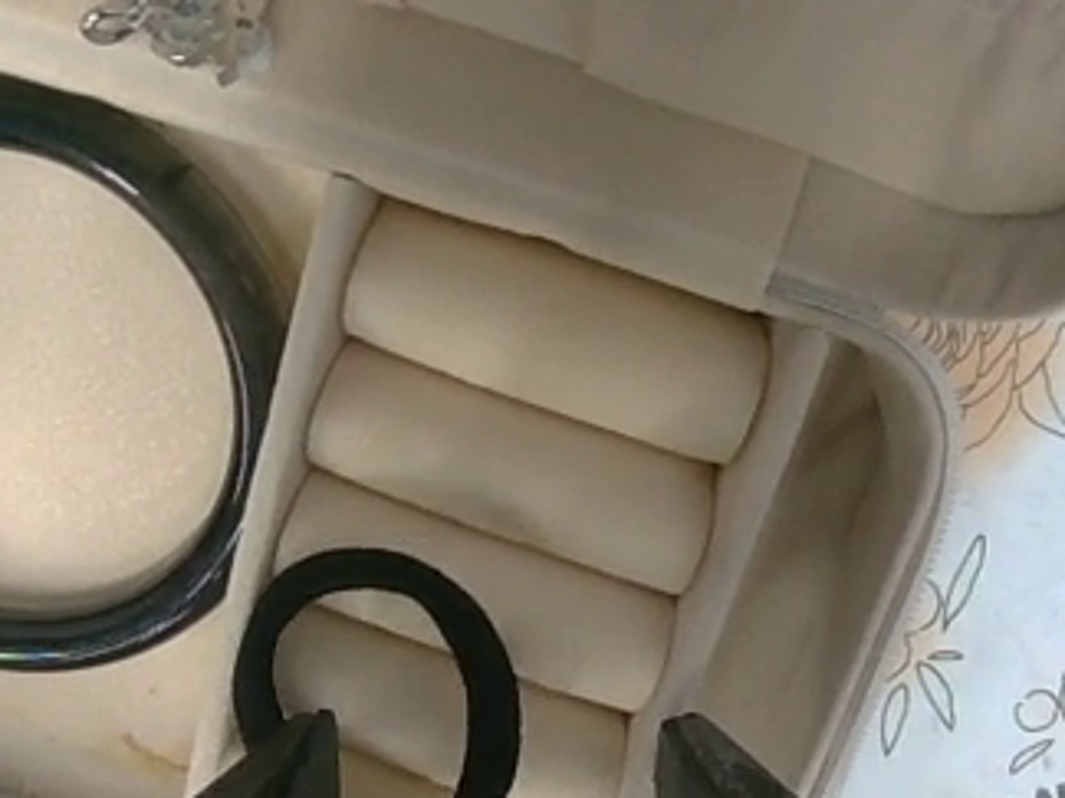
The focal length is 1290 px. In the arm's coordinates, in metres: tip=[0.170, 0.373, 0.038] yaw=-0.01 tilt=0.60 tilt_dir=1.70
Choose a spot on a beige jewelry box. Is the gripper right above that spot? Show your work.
Beige jewelry box: at (665, 83)
Spot straight below the gripper: (498, 743)
Gap right in the picture ~ 0.017 m
Gap up in the picture ~ 0.071 m
Picture right, in the arm's axes = (cos(yaw), sin(yaw)) = (cos(-0.01), sin(-0.01)) = (1.000, -0.010)
Picture up, in the arm's axes = (-sin(yaw), cos(yaw)) = (0.010, 1.000)
Move = gap right * picture right + gap up * picture up = 0.017 * (1.000, -0.010) + 0.071 * (0.010, 1.000) = (0.018, 0.071) m
Goal = tip + move = (0.170, 0.373) + (0.018, 0.071) = (0.188, 0.444) m
Length of the move = sqrt(0.018**2 + 0.071**2) = 0.073 m
Lined up (within 0.02 m)? 0.073 >= 0.02, so no
